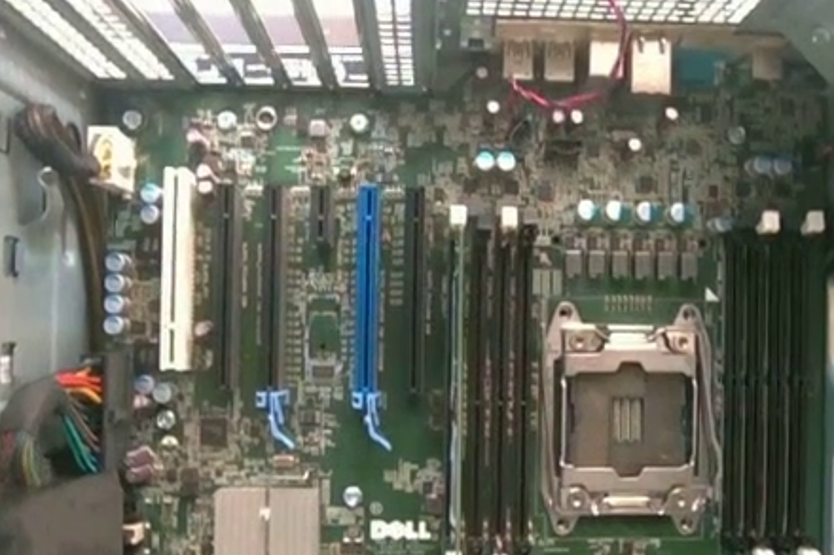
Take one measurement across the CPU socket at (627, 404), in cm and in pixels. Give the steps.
Actual span ≈ 8.5 cm
Endpoints: (627, 324), (627, 514)
Span in the image = 514 - 324 = 190 px
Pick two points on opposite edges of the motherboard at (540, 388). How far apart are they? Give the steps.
Actual span ≈ 30.5 cm
Endpoints: (135, 388), (815, 388)
Span in the image = 815 - 135 = 680 px
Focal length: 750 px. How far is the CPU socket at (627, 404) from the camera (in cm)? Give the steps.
Distance from the camera = focal length × actual span / span in the image = 750 × 8.5 / 190 = 33.6 cm
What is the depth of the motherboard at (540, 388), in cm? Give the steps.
Distance from the camera = focal length × actual span / span in the image = 750 × 30.5 / 680 = 33.6 cm
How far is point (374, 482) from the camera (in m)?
0.334
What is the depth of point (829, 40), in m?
0.275
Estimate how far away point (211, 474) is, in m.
0.332
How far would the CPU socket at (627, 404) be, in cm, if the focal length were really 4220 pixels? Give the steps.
Distance from the camera = focal length × actual span / span in the image = 4220 × 8.5 / 190 = 188.8 cm
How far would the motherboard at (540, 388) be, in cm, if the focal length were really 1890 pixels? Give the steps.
Distance from the camera = focal length × actual span / span in the image = 1890 × 30.5 / 680 = 84.8 cm
